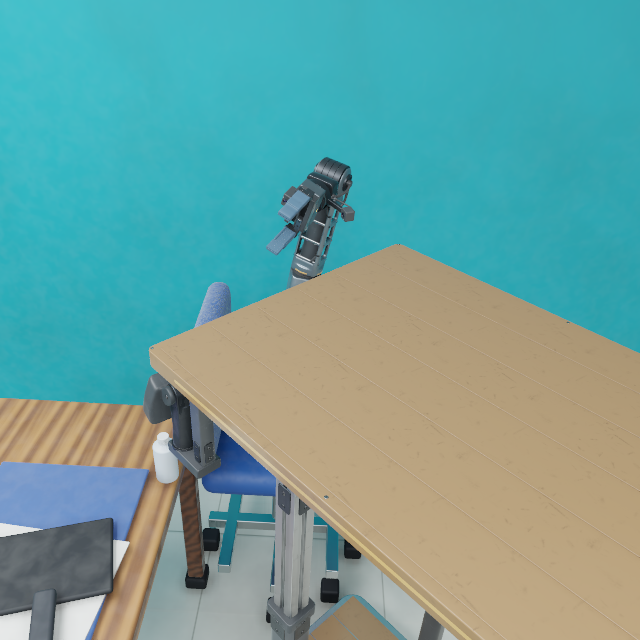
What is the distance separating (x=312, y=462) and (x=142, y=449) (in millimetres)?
914

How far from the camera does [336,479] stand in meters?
0.71

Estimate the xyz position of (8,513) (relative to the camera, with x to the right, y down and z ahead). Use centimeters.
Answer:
(-67.6, 42.0, 132.9)

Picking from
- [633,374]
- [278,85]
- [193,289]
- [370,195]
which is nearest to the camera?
[633,374]

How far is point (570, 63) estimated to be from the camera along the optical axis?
1782mm

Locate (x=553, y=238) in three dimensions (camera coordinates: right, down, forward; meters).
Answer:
(0.795, -0.278, 2.085)

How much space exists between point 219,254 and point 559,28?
1.26 m

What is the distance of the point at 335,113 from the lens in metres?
1.88

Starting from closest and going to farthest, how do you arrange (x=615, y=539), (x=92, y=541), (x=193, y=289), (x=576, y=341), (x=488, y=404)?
1. (x=615, y=539)
2. (x=488, y=404)
3. (x=576, y=341)
4. (x=92, y=541)
5. (x=193, y=289)

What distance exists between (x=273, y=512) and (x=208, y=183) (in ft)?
3.62

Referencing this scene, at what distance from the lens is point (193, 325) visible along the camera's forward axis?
2316 millimetres

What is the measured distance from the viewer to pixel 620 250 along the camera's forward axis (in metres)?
2.10

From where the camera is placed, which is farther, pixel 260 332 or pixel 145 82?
pixel 145 82

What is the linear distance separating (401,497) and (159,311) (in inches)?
68.96

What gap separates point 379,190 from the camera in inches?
79.01

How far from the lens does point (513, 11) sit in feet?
5.62

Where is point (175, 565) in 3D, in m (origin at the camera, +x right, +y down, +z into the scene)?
(-0.492, 0.837, 2.086)

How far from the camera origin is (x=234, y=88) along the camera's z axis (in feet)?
6.05

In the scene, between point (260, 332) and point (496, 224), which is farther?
point (496, 224)

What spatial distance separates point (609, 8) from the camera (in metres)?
1.70

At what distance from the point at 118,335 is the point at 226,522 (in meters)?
0.83

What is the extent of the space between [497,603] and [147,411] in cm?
69.8

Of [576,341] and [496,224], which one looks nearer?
[576,341]
